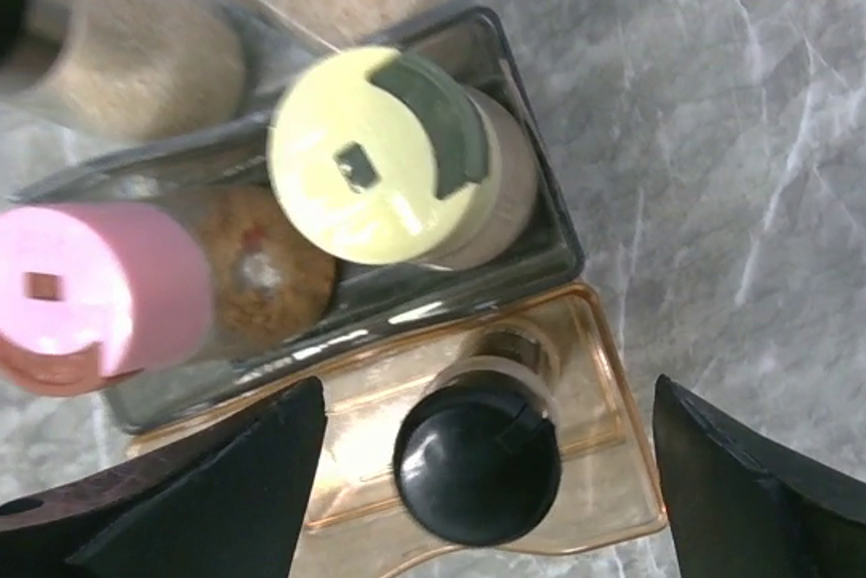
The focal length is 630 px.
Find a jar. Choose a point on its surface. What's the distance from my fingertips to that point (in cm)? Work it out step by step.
Where the fingertips would meet: pixel (484, 397), depth ≈ 14.9 cm
Jar: pixel (396, 165), depth ≈ 13.5 cm
Forward = object depth - fingertip depth = 13.5 - 14.9 = -1.4 cm
Right of the fingertips ≈ -1.9 cm
Down from the fingertips ≈ -5.1 cm
Distance = √(forward² + right² + down²) = √((-1.4)² + (-1.9)² + (-5.1)²) = 5.6 cm
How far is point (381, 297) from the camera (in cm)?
25.3
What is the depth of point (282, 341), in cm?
24.2
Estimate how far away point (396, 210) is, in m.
0.137
